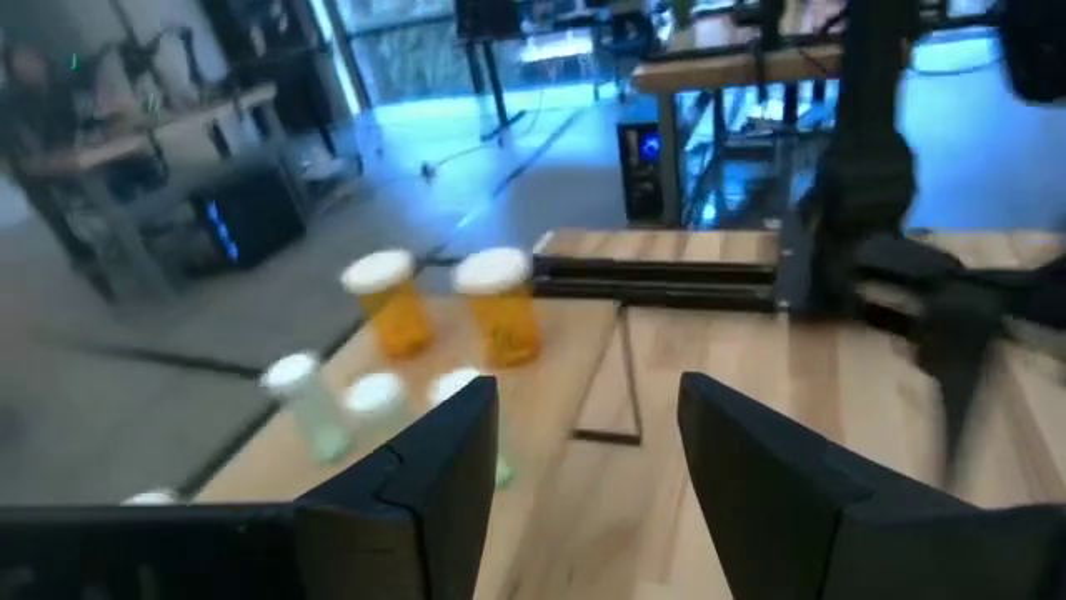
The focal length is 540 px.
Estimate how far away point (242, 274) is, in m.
2.972
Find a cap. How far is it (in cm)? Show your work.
Position in the image: (493, 269)
Opposite edges: (455, 271), (530, 271)
Size in pixels = 530 - 455 = 75 px
Real size ≈ 4.6 cm
Depth = focal length * real size / size in pixels = 540 * 4.6 / 75 = 33.1 cm
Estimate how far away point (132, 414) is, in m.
2.028
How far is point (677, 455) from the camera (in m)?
0.449
